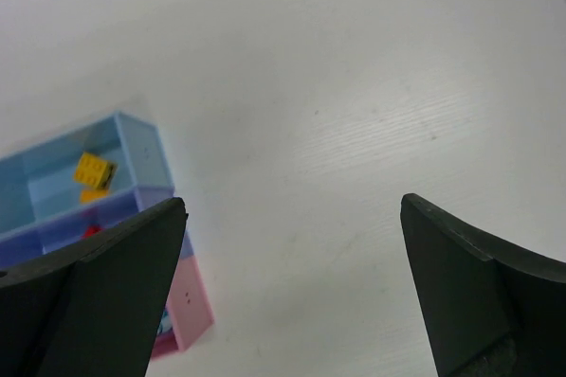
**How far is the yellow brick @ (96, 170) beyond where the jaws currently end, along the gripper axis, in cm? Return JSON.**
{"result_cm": 15.9}

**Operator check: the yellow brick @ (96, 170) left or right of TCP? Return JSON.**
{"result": "left"}

